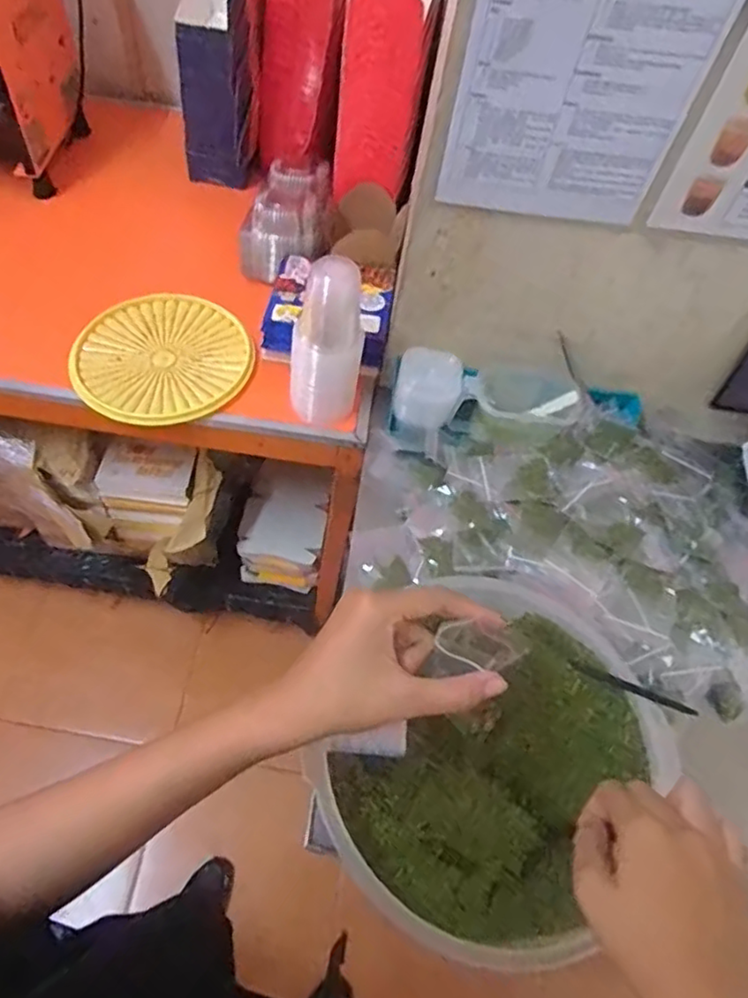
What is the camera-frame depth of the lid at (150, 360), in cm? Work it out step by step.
Opposite edges: (67, 363), (256, 363)
True size across the line of sight ~ 27.9 cm
Size in pixels = 256 - 67 = 189 px
Focal length ~ 630 px
Depth = focal length * true size / size in pixels = 630 * 27.9 / 189 = 93.0 cm
